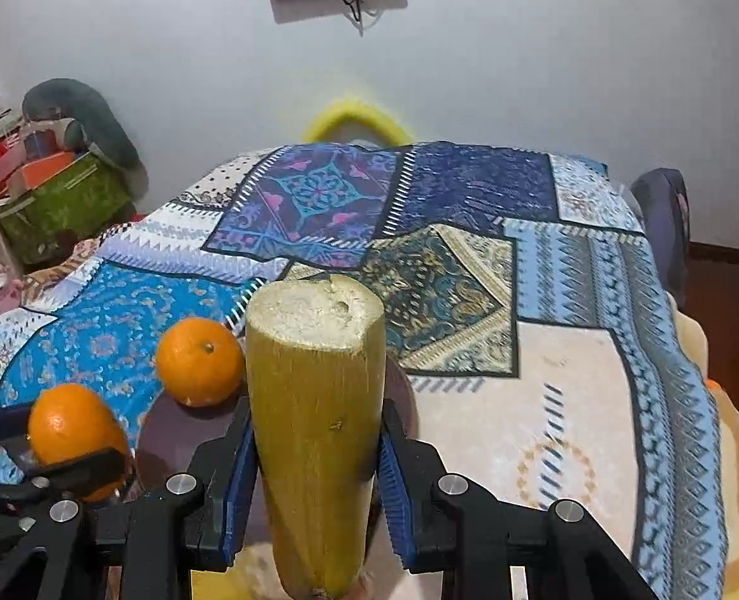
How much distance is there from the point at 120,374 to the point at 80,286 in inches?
8.19

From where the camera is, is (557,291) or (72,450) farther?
(557,291)

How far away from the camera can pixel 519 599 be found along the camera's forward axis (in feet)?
0.506

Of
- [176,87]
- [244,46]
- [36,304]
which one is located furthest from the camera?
[176,87]

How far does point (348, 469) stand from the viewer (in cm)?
9.2

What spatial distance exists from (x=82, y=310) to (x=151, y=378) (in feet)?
0.527

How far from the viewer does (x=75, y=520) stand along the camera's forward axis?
52 mm

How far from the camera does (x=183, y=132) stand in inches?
49.80

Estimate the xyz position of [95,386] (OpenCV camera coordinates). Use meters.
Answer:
(-0.245, 0.078, 0.287)

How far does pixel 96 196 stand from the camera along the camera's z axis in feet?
4.066

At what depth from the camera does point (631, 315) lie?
1.050ft

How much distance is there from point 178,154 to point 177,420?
138.2 cm

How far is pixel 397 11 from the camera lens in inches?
37.17

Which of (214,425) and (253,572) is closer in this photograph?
(253,572)

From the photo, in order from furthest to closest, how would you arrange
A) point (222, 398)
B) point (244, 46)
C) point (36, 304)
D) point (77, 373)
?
point (244, 46)
point (36, 304)
point (77, 373)
point (222, 398)

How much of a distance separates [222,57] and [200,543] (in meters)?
1.411

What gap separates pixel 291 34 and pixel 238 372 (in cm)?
117.7

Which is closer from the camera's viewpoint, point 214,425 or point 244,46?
point 214,425

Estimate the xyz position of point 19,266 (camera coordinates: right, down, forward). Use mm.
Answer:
(-1449, -162, 1164)

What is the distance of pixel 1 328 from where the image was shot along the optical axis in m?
0.314

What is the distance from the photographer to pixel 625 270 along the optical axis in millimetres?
347

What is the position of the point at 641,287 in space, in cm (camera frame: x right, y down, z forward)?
(28.0, -1.6, 33.2)

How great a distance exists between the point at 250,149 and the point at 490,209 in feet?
3.693
